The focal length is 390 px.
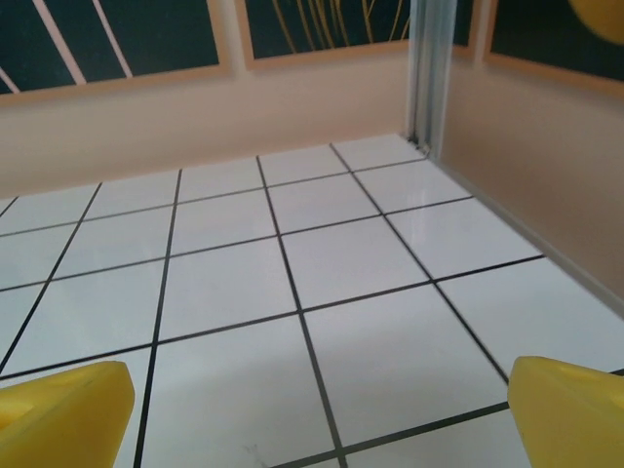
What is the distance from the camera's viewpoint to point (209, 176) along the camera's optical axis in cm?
47.1

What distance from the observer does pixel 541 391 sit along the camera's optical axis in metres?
0.08

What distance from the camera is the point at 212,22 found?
1.496 feet

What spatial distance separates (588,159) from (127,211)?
444 millimetres

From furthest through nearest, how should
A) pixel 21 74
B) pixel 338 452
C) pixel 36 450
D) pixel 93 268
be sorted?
pixel 21 74
pixel 93 268
pixel 338 452
pixel 36 450

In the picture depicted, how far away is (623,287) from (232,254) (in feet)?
1.05

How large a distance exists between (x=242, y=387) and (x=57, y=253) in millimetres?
252

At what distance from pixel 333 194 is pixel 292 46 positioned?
8.61 inches

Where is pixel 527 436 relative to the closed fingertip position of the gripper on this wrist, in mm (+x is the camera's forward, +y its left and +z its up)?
(-5, -48, -11)

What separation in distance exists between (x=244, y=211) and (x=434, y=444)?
0.28 metres

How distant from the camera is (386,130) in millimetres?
563

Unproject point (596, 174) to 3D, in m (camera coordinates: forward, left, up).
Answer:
(0.311, -0.233, 0.052)

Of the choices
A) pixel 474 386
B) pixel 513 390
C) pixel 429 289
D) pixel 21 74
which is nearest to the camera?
pixel 513 390

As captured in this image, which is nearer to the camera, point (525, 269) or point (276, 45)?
point (525, 269)

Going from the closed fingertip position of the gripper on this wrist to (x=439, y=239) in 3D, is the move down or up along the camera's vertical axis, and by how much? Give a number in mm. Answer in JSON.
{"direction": "up", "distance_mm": 33}

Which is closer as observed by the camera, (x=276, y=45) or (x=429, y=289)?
(x=429, y=289)

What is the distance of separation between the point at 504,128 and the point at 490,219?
13.5 centimetres

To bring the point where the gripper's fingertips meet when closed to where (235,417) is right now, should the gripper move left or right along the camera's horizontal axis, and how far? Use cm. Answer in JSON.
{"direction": "left", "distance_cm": 4.4}

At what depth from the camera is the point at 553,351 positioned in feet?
0.74

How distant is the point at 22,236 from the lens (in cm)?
39.1

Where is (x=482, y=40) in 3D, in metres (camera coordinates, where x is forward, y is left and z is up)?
(0.434, -0.194, 0.225)

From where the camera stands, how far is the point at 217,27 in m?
0.46

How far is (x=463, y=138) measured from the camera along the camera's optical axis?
0.49m

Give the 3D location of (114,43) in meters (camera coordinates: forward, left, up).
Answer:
(0.443, 0.229, 0.226)

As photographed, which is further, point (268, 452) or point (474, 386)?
point (474, 386)

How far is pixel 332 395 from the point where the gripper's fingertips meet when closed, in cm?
13.4

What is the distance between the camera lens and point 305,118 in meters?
0.53
